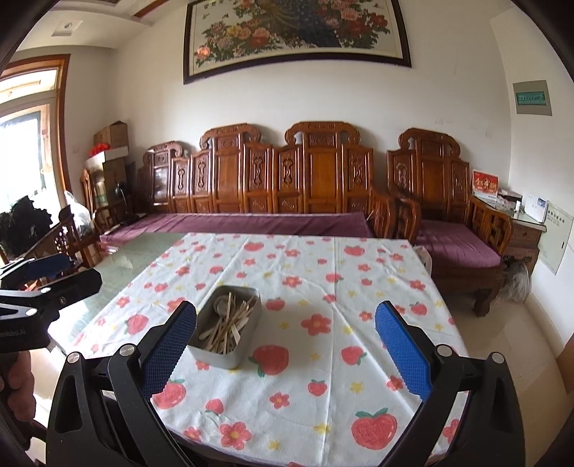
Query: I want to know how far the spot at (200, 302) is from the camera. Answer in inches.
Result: ~22.5 inches
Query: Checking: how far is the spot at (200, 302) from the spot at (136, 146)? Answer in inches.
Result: ~82.4 inches
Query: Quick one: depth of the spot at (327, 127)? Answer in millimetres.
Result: ~1360 millimetres
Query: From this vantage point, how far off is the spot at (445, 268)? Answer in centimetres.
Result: ~86.6 centimetres
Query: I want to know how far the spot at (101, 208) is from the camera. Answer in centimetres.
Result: ~139.7 centimetres
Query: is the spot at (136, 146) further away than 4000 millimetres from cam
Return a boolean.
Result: false
